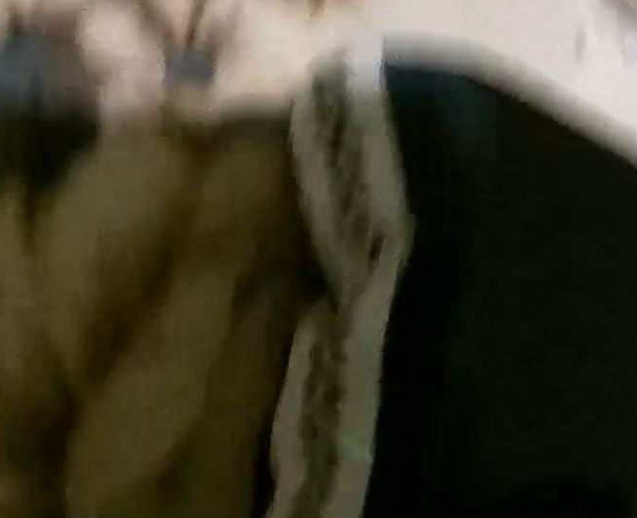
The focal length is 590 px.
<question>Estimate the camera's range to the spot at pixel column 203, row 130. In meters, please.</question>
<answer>That's 0.132 meters.</answer>
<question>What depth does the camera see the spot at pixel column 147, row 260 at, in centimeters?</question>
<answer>12.2 centimeters, roughly.</answer>
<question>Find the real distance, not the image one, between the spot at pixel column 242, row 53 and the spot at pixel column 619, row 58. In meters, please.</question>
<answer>Roughly 0.181 meters.</answer>
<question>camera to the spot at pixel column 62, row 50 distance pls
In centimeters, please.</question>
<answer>11.6 centimeters, roughly.</answer>
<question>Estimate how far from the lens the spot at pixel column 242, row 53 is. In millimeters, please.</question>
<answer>The spot at pixel column 242, row 53 sits about 140 millimeters away.</answer>
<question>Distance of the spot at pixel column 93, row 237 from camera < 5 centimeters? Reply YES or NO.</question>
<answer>NO.</answer>
